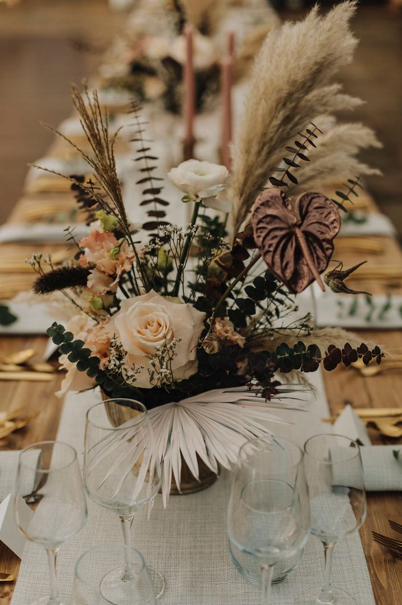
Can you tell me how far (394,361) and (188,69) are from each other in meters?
1.06

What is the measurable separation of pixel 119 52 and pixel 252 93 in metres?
1.89

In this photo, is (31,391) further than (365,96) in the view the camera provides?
No

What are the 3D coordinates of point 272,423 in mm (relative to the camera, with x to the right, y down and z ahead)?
(129, 217, 1220)

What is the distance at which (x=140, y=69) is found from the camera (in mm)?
2523

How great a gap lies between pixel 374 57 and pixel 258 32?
4830 mm

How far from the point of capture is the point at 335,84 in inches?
38.3

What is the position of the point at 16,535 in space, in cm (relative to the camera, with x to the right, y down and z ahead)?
(-26, 33, 96)

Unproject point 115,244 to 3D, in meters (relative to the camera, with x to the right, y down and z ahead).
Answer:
(-0.12, -0.08, 0.98)

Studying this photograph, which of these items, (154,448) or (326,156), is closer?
(154,448)

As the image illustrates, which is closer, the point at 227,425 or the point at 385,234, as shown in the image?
the point at 227,425

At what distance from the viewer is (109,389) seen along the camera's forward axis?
987mm

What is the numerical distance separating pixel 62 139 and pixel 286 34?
2080 mm

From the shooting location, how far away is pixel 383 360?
1477mm

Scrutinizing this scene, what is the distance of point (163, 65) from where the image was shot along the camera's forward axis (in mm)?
2451

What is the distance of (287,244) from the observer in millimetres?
785

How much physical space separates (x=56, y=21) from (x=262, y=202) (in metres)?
7.81

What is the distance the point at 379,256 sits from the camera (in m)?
1.94

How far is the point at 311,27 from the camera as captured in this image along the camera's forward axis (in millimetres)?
879

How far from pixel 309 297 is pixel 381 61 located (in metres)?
5.63

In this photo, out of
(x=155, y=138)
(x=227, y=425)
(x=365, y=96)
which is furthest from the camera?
(x=365, y=96)

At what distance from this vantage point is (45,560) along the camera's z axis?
948 mm

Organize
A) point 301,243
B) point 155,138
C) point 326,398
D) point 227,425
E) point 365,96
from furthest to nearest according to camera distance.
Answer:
point 365,96, point 155,138, point 326,398, point 227,425, point 301,243
